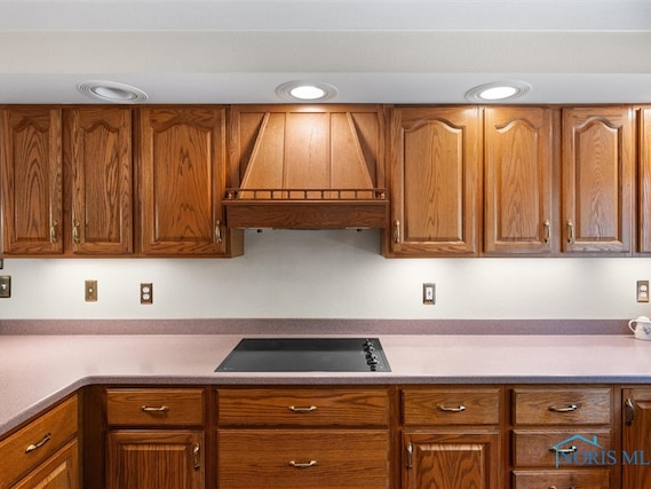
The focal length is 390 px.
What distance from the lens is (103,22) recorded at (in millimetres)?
1548

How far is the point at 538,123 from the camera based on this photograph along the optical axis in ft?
6.12

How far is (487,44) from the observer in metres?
1.62

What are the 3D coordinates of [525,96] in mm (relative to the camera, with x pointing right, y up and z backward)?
(894, 660, -1797)

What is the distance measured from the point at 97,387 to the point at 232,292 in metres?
0.78

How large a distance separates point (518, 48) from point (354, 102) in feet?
2.28

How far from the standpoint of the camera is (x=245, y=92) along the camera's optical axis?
5.63 feet

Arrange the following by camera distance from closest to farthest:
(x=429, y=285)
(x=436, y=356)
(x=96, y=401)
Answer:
1. (x=96, y=401)
2. (x=436, y=356)
3. (x=429, y=285)

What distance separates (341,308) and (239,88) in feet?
3.91

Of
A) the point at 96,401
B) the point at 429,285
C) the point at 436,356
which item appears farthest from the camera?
the point at 429,285

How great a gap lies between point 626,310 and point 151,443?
7.83 feet

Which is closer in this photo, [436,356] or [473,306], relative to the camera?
[436,356]

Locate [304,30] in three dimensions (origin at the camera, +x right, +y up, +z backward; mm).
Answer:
(-85, 870, -1597)

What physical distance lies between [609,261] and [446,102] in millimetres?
1236

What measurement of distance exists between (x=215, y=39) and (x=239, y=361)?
134 cm

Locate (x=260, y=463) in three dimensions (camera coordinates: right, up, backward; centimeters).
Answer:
(-25, -84, -150)

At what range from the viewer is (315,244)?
212 cm

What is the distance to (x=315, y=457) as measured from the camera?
150 centimetres

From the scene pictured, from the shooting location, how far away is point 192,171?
180 centimetres

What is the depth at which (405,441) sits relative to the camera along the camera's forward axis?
4.98ft

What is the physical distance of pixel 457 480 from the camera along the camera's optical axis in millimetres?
1522

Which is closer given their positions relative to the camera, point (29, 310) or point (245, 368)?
point (245, 368)
